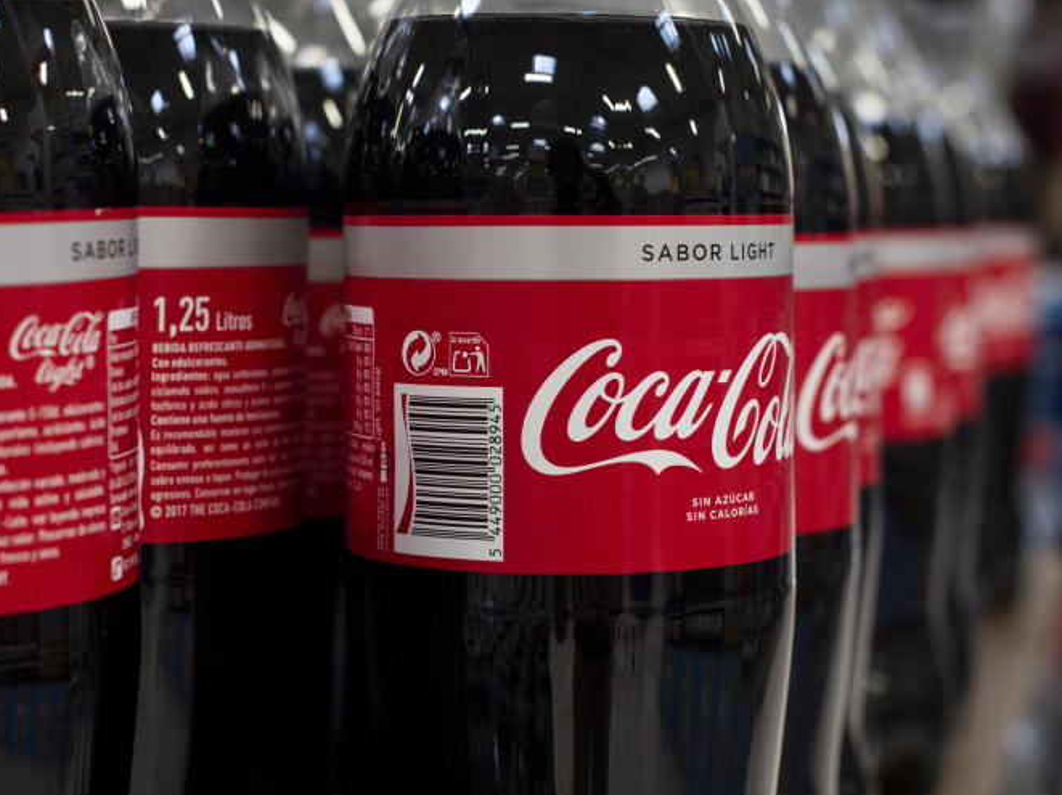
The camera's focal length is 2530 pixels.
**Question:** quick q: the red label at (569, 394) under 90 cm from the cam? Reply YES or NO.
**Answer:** YES

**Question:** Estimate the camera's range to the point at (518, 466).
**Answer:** about 51.4 cm

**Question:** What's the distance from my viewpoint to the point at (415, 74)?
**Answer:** about 53.8 cm

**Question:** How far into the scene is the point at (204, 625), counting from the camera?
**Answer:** about 55.1 cm

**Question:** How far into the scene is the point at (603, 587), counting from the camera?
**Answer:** about 51.8 cm

